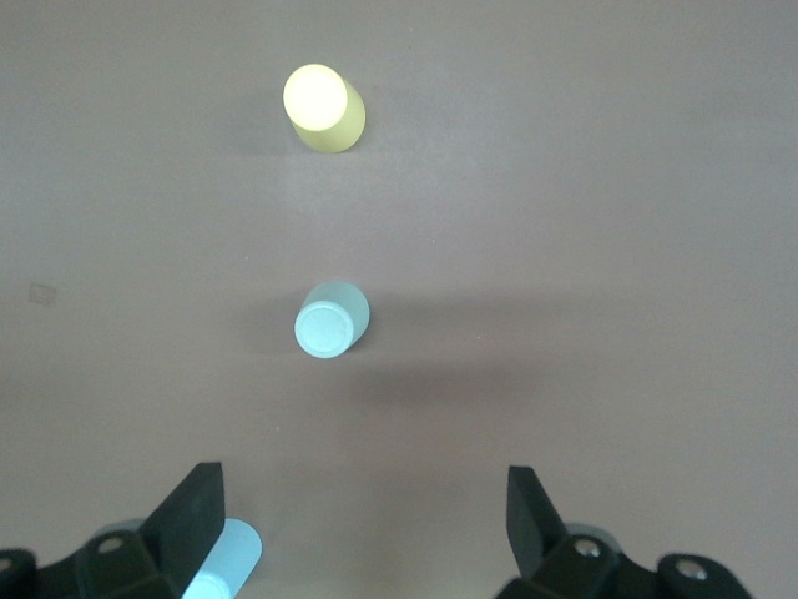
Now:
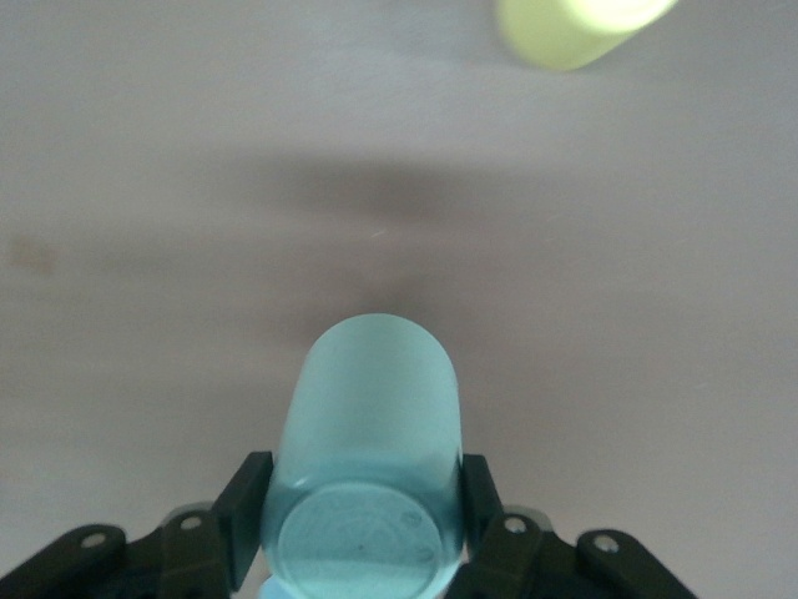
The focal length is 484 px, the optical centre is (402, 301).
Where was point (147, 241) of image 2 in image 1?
[111, 278]
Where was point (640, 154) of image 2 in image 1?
[392, 192]
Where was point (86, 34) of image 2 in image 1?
[76, 166]
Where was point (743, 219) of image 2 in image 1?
[467, 223]
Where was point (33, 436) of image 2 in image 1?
[39, 422]
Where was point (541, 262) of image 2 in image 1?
[349, 265]
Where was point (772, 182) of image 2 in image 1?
[477, 199]
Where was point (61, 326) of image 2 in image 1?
[59, 339]
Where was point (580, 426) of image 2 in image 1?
[403, 377]
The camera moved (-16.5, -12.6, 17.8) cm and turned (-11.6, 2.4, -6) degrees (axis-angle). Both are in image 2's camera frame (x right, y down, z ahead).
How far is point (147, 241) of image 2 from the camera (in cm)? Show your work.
In image 1: (111, 278)
Lens distortion: small
Corrected for the turn = (111, 278) rotated by (11.6, -2.4, 6) degrees = (80, 142)
Shift in y = 142 - 241 = -99 px
Pixels from centre = 142 - 301 = -159 px
Depth = (focal length · move down - pixels from centre · move ahead) / shift = (484 · (-12.6) - (-159) · 17.8) / (-99) = (-6098.4 - (-2830.2)) / (-99) = -3268.2 / (-99) = 33.0 cm
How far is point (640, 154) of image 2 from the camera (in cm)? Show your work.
In image 1: (392, 192)
Lens distortion: small
Corrected for the turn = (392, 192) rotated by (11.6, -2.4, 6) degrees = (388, 81)
Shift in x = 388 - 640 = -252 px
Pixels from centre = 388 - 402 = -14 px
Depth = (focal length · move right - pixels from centre · move ahead) / shift = (484 · (-16.5) - (-14) · 17.8) / (-252) = (-7986 - (-249.2)) / (-252) = -7736.8 / (-252) = 30.7 cm
